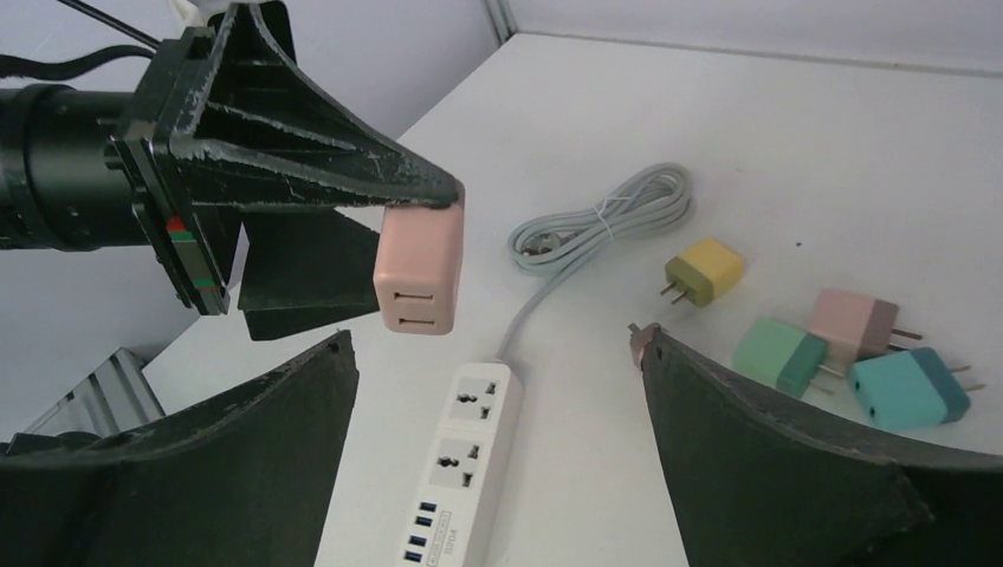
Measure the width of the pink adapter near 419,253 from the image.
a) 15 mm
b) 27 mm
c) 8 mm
b) 27 mm
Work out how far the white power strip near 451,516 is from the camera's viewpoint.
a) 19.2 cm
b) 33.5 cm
b) 33.5 cm
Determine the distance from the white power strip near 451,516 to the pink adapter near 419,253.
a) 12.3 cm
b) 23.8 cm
b) 23.8 cm
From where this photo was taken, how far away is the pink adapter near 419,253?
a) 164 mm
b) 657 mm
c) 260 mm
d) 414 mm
a) 164 mm
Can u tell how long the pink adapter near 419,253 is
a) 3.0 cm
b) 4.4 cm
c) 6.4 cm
b) 4.4 cm
